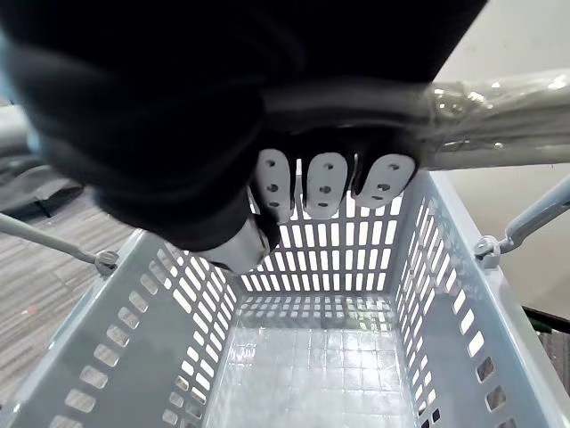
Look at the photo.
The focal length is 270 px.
Of pixel (287, 91) and the empty basket floor located at (311, 356), which sits deeper in the scene?
A. the empty basket floor located at (311, 356) B. pixel (287, 91)
A
Can you measure the empty basket floor located at (311, 356) to pixel (256, 300)?
A. 0.409 m B. 0.095 m C. 0.046 m D. 0.197 m
B
How much distance lies between pixel (287, 91) and pixel (332, 153), point to point?
A. 0.080 m B. 0.009 m C. 0.039 m D. 0.019 m
D
Give an estimate of the distance between pixel (484, 119) and pixel (521, 137).
A. 0.043 m B. 0.013 m C. 0.078 m D. 0.024 m
B
